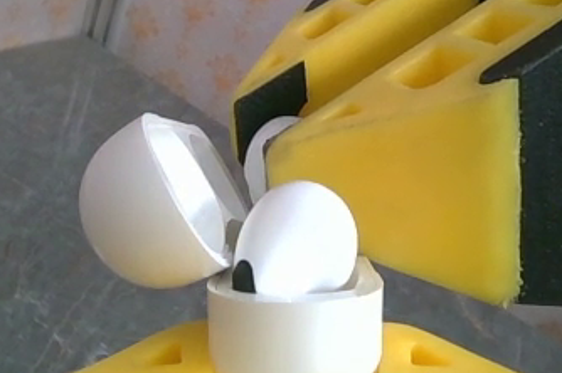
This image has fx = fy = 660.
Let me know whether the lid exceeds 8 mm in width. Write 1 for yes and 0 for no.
1
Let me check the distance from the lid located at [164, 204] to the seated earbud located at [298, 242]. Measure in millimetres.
16 mm
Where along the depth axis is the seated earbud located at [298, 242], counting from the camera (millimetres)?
75 mm
